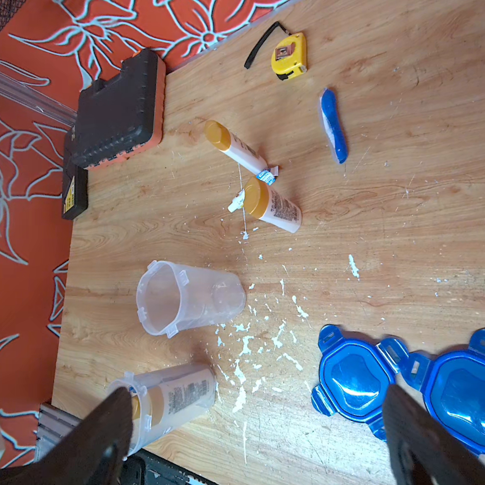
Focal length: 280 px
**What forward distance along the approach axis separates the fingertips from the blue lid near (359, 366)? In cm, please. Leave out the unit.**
16.8

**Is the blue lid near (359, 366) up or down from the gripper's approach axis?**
down

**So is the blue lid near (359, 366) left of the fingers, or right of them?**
right

